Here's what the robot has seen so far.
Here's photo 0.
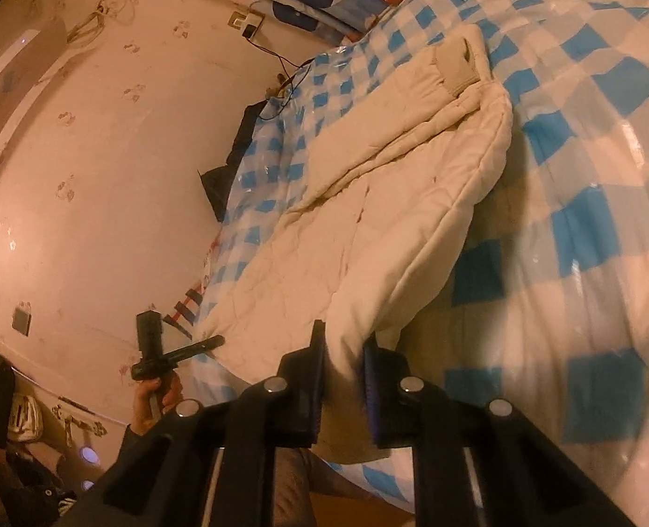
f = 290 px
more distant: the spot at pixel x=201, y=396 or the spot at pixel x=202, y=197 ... spot at pixel x=202, y=197
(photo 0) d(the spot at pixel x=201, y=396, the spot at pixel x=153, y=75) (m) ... 1.367
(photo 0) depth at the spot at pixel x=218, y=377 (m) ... 0.620
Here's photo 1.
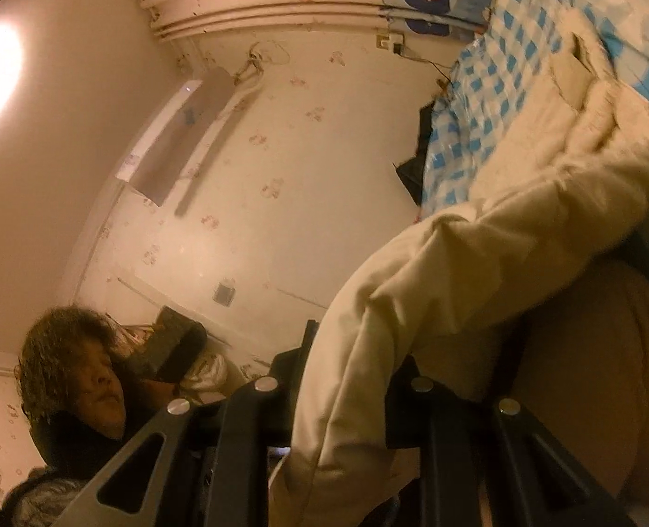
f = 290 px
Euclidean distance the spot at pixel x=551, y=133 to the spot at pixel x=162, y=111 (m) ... 1.822
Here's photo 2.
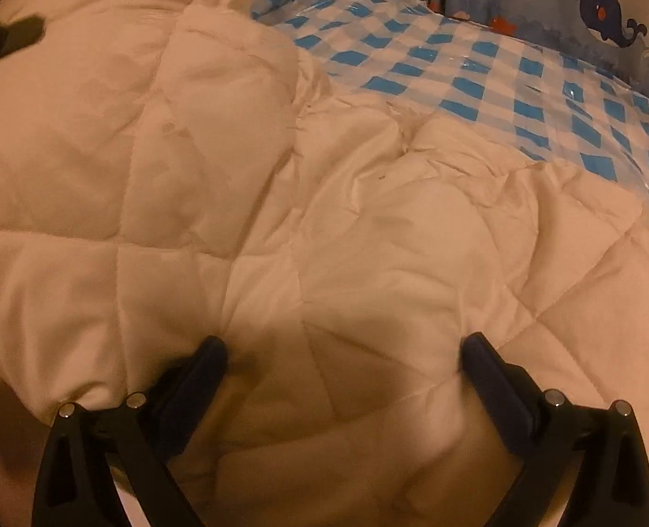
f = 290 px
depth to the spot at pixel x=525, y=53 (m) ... 0.393
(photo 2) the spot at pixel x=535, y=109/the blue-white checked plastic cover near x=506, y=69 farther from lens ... blue-white checked plastic cover near x=506, y=69
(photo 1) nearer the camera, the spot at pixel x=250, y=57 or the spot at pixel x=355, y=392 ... spot at pixel x=355, y=392
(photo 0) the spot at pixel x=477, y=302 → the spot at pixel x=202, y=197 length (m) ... 1.028
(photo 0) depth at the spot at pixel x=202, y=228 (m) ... 0.983
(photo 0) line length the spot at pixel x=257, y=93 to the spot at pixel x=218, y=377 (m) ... 1.264
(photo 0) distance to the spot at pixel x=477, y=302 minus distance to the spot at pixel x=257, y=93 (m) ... -0.997
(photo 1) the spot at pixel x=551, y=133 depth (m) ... 0.191
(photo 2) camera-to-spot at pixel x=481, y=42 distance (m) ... 0.429
